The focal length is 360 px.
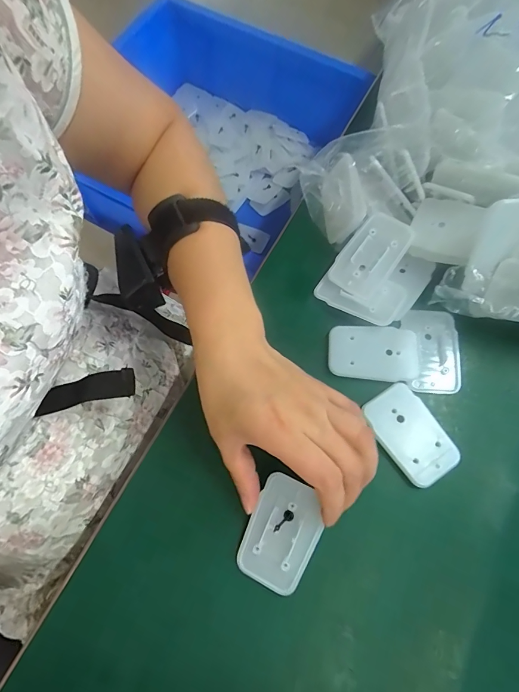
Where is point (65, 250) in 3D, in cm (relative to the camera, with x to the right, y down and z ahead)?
(-10.5, -5.2, 19.9)

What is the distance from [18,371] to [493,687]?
1.592 ft

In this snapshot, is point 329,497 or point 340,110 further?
point 340,110

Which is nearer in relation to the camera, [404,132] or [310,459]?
[310,459]

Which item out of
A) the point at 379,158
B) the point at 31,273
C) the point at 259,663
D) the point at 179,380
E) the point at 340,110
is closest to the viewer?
the point at 31,273

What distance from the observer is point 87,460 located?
29.4 centimetres

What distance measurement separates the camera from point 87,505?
0.994ft

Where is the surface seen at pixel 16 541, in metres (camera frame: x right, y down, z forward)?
(-0.186, 0.150, 0.281)

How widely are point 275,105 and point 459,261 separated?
0.546 meters

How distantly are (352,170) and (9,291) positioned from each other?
262 millimetres

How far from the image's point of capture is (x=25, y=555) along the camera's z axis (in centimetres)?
29.1

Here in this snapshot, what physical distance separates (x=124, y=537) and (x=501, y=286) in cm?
37.1

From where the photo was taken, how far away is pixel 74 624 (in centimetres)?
28.3

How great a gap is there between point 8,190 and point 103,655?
31.8cm

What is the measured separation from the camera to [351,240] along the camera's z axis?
1.003 feet

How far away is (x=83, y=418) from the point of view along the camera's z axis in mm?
290

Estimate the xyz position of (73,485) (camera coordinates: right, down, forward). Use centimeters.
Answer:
(-14.6, 11.0, 28.8)

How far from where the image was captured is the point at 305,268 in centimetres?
31.8

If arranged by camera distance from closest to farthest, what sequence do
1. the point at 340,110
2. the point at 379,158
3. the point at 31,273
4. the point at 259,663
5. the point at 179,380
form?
1. the point at 31,273
2. the point at 259,663
3. the point at 379,158
4. the point at 179,380
5. the point at 340,110

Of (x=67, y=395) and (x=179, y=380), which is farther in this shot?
(x=179, y=380)

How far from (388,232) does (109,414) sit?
0.900ft

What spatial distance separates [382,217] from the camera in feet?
0.973

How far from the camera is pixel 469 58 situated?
25.8 centimetres
